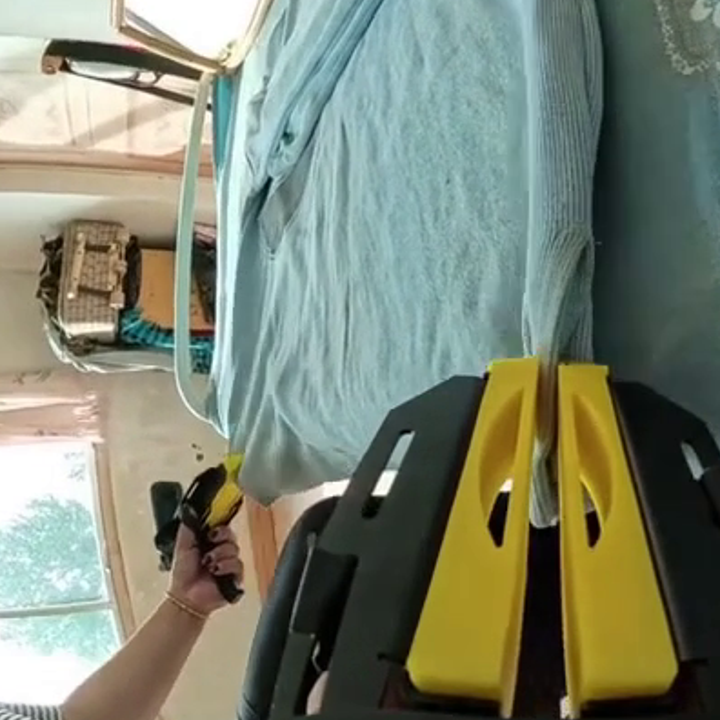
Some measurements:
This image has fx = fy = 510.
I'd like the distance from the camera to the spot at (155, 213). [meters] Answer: 2.408 m
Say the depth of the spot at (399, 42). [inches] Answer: 15.3 in
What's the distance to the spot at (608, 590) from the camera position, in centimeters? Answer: 6.1 cm
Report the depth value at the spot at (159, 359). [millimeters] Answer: 2672 mm
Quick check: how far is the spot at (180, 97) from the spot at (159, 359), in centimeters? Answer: 149.6 cm
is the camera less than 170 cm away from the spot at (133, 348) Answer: no
